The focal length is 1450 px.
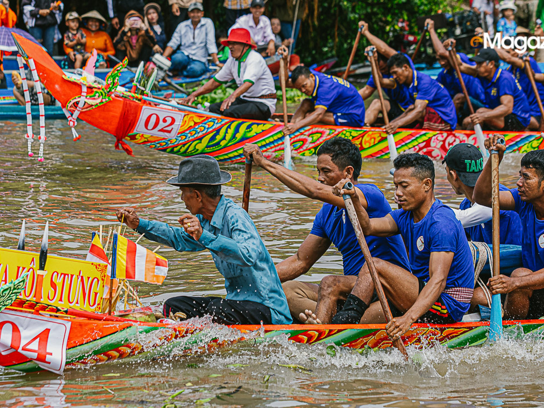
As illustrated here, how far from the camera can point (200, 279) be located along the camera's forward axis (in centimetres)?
1086

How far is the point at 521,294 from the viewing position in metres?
8.44

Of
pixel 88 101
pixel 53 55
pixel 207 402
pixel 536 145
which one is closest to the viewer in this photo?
pixel 207 402

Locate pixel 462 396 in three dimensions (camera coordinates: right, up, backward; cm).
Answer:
(95, -96, -727)

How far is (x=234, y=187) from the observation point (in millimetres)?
16682

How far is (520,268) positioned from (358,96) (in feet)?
34.7

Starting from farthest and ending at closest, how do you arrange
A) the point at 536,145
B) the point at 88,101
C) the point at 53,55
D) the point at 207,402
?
the point at 53,55, the point at 536,145, the point at 88,101, the point at 207,402

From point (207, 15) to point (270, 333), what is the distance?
25.4 m

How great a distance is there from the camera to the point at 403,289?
799cm

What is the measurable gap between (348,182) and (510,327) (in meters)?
1.40

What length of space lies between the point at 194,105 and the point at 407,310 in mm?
12907

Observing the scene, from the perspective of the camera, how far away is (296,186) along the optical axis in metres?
8.43

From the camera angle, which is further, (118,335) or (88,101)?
(88,101)

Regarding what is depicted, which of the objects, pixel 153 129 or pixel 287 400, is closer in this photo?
pixel 287 400

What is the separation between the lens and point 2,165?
59.8 feet

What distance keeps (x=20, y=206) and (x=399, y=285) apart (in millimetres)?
7160

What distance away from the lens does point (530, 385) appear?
760 cm

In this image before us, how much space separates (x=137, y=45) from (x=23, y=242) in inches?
781

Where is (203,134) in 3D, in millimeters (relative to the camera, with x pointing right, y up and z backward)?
(-855, 862, -18049)

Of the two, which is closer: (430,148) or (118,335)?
(118,335)

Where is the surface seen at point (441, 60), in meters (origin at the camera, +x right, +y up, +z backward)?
(2.35, 1.99, -20.30)

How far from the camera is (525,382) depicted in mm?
7670

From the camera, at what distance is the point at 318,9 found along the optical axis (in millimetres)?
31136
